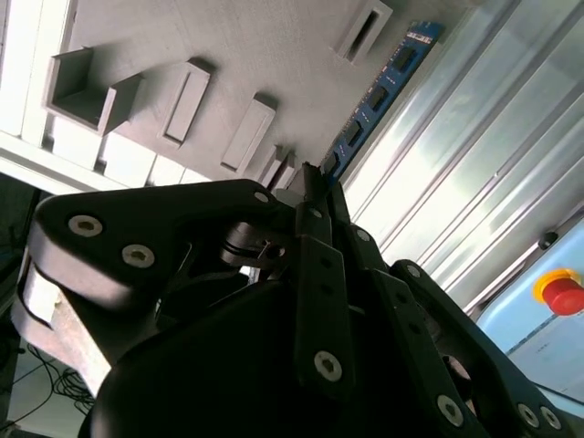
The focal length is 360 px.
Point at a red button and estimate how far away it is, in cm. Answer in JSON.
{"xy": [562, 294], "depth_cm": 27.7}
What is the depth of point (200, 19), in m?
0.221
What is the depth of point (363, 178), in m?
0.282
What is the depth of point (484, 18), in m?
0.224
